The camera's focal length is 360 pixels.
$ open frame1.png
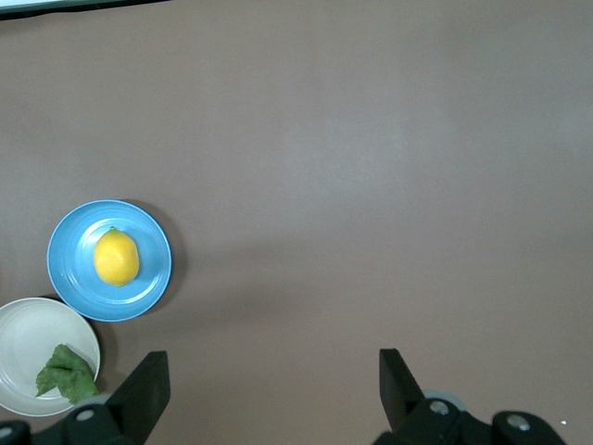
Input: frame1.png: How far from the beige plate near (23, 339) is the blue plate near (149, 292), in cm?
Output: roughly 22.5 cm
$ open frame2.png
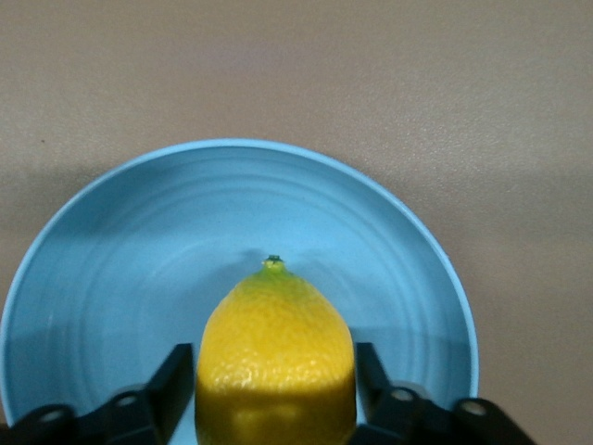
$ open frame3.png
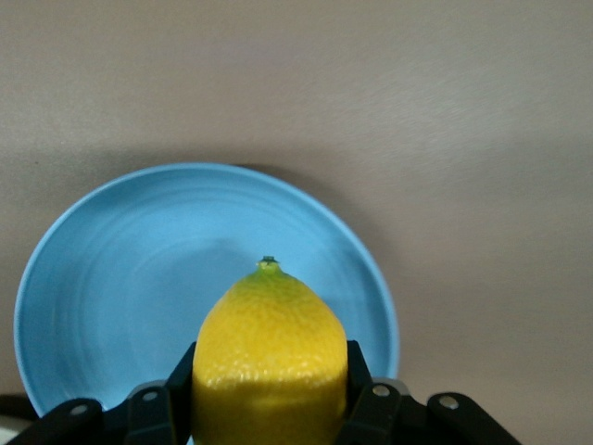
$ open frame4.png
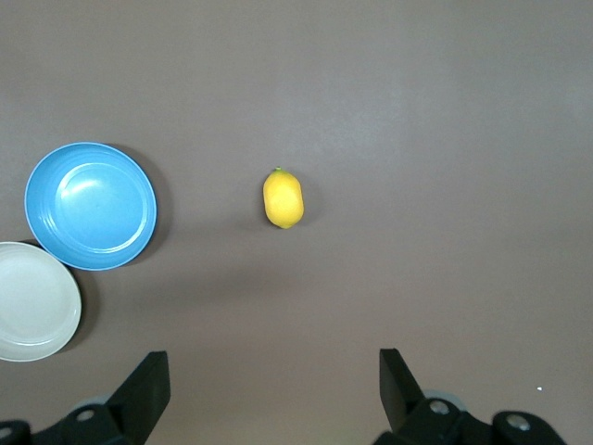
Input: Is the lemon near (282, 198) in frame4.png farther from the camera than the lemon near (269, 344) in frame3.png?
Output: yes
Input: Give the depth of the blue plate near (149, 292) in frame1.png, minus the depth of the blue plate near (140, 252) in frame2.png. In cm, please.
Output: 43.1 cm
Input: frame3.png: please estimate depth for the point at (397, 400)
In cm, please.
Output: roughly 10.9 cm
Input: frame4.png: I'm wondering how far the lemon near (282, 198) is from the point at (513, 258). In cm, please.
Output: roughly 40.6 cm
